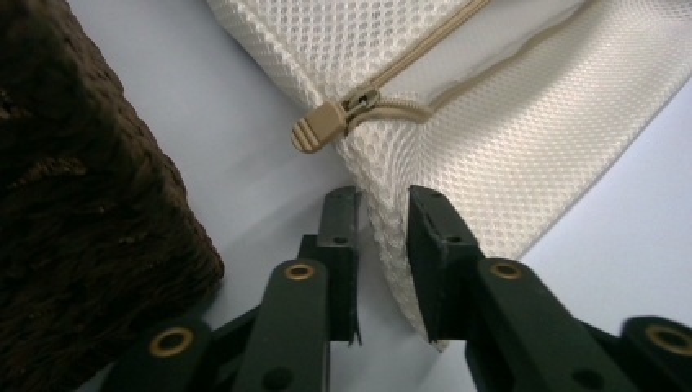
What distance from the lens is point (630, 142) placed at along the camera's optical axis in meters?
0.160

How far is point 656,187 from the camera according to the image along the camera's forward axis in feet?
0.494

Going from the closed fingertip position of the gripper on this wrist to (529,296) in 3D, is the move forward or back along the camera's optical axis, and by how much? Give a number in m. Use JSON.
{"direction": "back", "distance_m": 0.055}

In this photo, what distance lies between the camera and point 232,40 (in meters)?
0.168

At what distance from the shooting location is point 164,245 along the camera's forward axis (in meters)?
0.075

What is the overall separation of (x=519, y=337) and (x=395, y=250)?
43 millimetres

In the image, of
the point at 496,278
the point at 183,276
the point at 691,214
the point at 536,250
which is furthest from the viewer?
the point at 691,214

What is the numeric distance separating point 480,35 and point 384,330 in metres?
0.146

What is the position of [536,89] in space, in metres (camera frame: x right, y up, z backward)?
(0.087, 0.049, -0.162)

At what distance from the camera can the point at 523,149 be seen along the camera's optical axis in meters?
0.140

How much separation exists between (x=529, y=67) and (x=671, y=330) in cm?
14.4

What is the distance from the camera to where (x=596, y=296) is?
12.2 centimetres

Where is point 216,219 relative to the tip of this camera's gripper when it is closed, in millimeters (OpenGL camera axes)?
(-54, -1, -8)

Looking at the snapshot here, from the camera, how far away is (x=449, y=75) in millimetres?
154

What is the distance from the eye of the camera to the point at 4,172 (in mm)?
43

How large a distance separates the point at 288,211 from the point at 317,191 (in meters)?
0.013

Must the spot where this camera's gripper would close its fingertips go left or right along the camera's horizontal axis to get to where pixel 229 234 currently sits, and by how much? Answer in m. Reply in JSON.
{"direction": "left", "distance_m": 0.049}

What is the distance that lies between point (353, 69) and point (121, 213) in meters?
0.072

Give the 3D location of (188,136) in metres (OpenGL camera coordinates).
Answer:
(-0.061, 0.023, -0.138)

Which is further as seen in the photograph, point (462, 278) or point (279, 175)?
point (279, 175)

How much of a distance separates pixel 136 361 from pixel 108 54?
15.6 centimetres

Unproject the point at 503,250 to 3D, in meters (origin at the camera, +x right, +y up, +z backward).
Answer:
(0.050, -0.017, -0.113)

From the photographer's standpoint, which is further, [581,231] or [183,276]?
[581,231]

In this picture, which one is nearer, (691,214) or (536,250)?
(536,250)

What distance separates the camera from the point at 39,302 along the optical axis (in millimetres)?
63

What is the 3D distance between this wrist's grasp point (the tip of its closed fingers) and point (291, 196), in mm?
34

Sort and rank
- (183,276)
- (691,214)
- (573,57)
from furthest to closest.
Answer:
(573,57)
(691,214)
(183,276)
